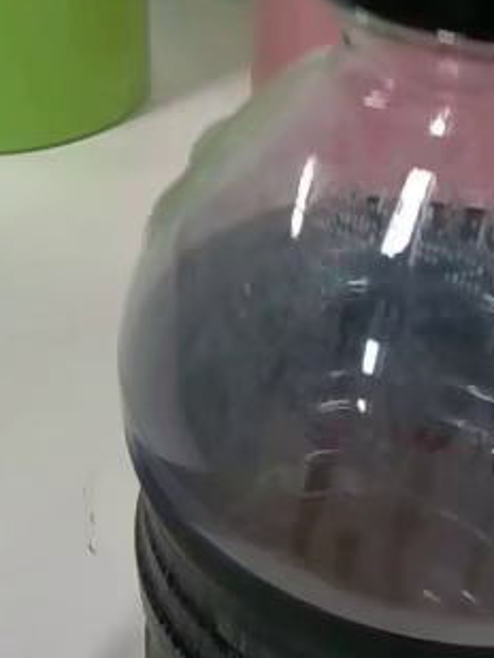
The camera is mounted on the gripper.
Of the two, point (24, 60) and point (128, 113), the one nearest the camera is point (24, 60).
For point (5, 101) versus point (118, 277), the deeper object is point (5, 101).
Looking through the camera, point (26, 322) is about 0.282m away.
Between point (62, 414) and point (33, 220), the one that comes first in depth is point (62, 414).
